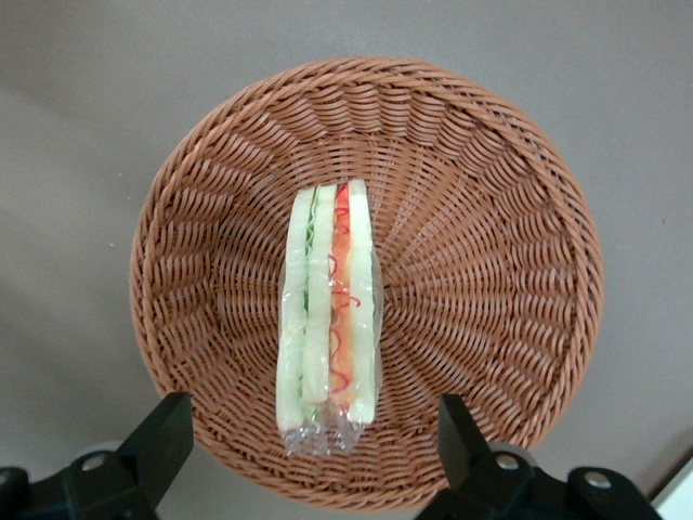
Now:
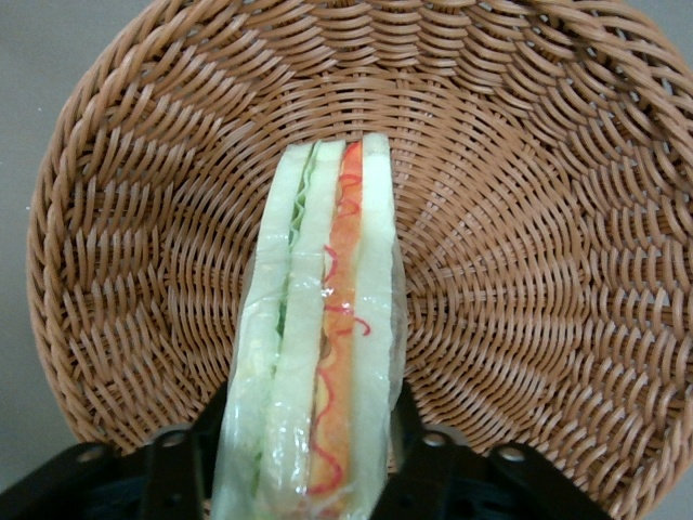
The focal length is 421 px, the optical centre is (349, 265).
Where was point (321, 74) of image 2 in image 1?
[317, 140]
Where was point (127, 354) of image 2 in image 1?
[193, 342]
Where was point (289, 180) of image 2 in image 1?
[302, 214]
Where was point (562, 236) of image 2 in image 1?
[489, 238]
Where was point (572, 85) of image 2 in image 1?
[478, 141]
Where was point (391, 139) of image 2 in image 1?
[367, 181]
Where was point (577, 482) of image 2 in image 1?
[514, 407]
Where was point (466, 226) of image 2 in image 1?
[422, 236]
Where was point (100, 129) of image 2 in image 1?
[177, 190]
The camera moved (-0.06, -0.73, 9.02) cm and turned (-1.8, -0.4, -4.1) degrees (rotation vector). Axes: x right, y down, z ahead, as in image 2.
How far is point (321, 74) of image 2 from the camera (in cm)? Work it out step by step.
Same point in image 1: (317, 140)
Lens distortion: small
Without the rotation = (317, 140) rotated by (1.8, 0.4, 4.1) degrees = (329, 124)
Parallax in y = 124 − 74 = 50 px
Pixels from centre = 124 − 265 = -141 px
Depth = (focal length × move down − pixels from centre × move ahead) ÷ parallax = (421 × (-0.73) − (-141) × 9.02) ÷ 50 = (-307.33 − (-1271.82)) ÷ 50 = 964.49 ÷ 50 = 19.3 cm
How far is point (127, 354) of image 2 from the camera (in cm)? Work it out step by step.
Same point in image 1: (193, 342)
Lens distortion: small
Without the rotation = (193, 342) rotated by (1.8, 0.4, 4.1) degrees = (192, 317)
Parallax in x = 192 − 127 = 65 px
Pixels from centre = 192 − 349 = -157 px
Depth = (focal length × move right − pixels from centre × move ahead) ÷ parallax = (421 × (-0.06) − (-157) × 9.02) ÷ 65 = (-25.26 − (-1416.14)) ÷ 65 = 1390.88 ÷ 65 = 21.4 cm
